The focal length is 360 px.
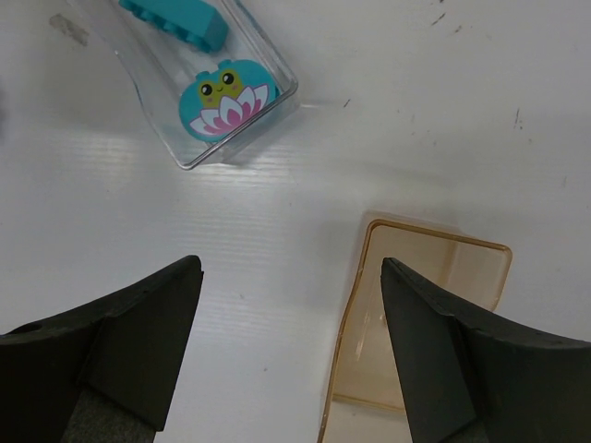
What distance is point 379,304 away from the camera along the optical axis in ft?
0.877

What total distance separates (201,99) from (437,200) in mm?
172

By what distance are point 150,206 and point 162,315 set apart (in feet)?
0.588

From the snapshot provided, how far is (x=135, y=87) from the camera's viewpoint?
0.848 feet

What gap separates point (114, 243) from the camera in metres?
0.276

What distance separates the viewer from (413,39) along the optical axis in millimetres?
242

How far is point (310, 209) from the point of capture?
0.862 feet

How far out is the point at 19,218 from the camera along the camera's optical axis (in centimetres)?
27.9

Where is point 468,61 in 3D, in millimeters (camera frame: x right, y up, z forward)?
(111, 106, 242)

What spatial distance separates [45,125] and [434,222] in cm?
29.5

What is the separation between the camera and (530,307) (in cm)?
26.2

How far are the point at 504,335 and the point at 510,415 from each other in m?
0.016

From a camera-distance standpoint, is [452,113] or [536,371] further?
[452,113]

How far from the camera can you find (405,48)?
0.798 ft

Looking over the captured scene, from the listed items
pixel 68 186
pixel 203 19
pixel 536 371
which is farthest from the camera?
pixel 68 186

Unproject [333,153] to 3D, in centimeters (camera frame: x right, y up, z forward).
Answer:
(2.1, 4.6, 25.6)

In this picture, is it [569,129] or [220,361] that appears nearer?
[569,129]

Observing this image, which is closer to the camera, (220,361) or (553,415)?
(553,415)

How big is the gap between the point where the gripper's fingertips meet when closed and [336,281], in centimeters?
12.7

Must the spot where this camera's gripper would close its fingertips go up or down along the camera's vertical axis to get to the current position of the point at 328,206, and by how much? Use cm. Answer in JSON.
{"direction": "up", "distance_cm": 2.8}

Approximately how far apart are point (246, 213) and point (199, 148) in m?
0.058

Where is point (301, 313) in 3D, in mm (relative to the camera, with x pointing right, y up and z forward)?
(-2, -72, 275)

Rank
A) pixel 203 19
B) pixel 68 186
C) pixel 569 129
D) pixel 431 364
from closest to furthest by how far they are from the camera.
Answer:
pixel 431 364, pixel 203 19, pixel 569 129, pixel 68 186

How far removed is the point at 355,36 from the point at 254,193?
0.128 m

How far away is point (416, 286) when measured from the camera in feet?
0.357

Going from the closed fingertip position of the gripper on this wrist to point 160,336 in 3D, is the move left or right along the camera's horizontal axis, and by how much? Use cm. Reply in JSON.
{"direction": "left", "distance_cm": 3.8}

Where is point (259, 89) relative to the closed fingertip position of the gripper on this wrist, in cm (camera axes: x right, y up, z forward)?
(-2.1, 9.8, 7.1)
